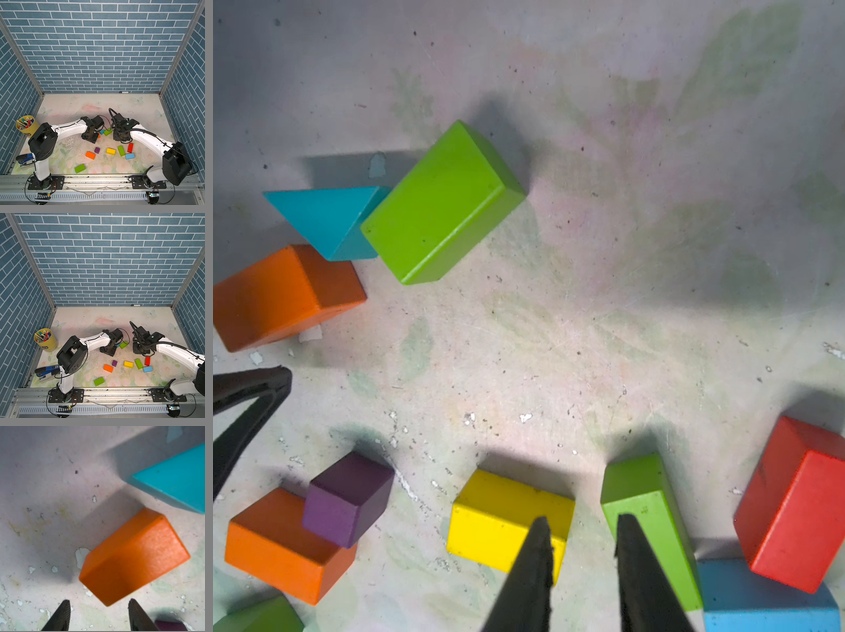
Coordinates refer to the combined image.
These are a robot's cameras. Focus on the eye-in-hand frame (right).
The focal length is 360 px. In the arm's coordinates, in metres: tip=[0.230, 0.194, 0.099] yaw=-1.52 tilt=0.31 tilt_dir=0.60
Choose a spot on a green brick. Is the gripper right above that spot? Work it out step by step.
Green brick: pixel (443, 201)
Going straight down, the gripper lands at: (604, 394)
Offset right in the image: about -0.063 m
Offset up in the image: about 0.084 m
Image right, in the arm's axes = (cos(yaw), sin(yaw)) = (cos(-1.52), sin(-1.52)) = (0.051, -0.999)
Image up, in the arm's axes = (-sin(yaw), cos(yaw)) = (0.999, 0.051)
Move = offset right * image right + offset up * image up = -0.063 * (0.051, -0.999) + 0.084 * (0.999, 0.051) = (0.081, 0.067) m
Target = tip + move = (0.230, 0.194) + (0.081, 0.067) = (0.311, 0.261) m
Length of the move = sqrt(0.081^2 + 0.067^2) = 0.105 m
Lined up (within 0.02 m)? 0.105 >= 0.02, so no
